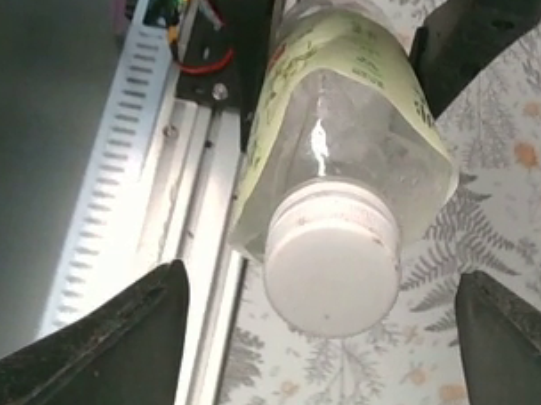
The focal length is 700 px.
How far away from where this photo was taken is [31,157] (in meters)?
0.54

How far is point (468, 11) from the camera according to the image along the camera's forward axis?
0.23m

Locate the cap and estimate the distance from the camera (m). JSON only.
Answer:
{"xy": [330, 265], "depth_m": 0.149}

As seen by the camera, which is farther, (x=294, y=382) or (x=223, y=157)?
(x=223, y=157)

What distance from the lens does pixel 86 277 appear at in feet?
1.70

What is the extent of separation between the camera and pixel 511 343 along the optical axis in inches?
4.01

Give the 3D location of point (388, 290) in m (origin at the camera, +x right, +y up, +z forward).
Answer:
(0.026, -0.019, 0.151)

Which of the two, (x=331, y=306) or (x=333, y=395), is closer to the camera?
(x=331, y=306)

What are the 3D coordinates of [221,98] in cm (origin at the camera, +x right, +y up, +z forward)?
(-3.8, 8.3, 56.2)

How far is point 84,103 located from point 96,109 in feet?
0.04

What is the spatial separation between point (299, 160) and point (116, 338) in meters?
0.08

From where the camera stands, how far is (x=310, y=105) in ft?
0.59

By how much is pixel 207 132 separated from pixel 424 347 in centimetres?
23.7

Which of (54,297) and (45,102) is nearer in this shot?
(54,297)

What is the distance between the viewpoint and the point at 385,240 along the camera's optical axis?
0.485ft

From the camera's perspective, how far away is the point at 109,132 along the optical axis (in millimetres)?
555

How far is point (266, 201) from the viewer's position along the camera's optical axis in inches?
7.15

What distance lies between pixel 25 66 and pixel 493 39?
430mm
